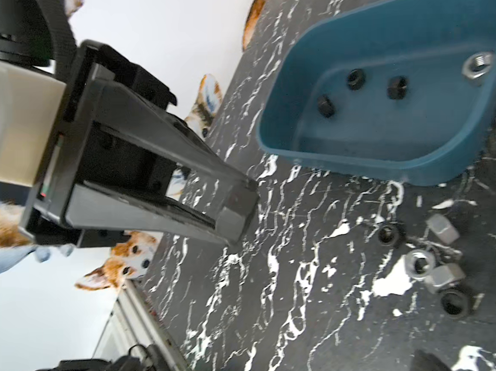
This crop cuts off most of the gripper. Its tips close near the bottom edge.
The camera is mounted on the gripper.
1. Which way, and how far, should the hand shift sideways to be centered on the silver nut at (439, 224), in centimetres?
Right 12.5 cm
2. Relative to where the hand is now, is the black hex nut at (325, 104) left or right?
Right
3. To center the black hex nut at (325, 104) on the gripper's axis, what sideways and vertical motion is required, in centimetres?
Right 5.6 cm and up 3.3 cm
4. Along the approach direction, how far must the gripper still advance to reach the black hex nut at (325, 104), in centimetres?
31.4 cm
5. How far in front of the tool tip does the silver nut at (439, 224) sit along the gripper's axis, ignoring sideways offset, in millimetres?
134 mm
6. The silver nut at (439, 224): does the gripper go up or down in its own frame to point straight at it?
Down
